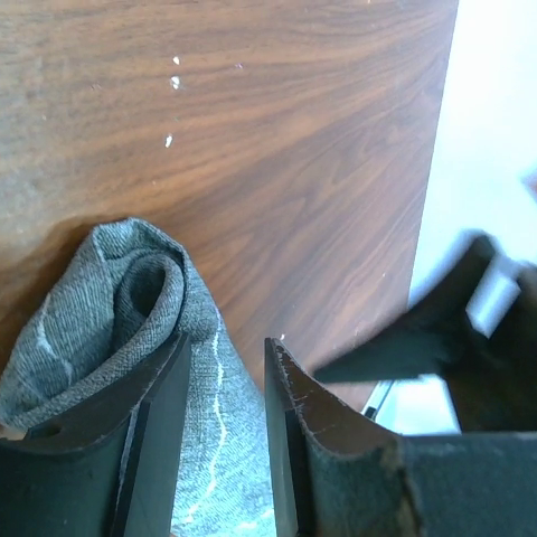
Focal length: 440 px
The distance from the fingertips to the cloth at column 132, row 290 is 36 millimeters.
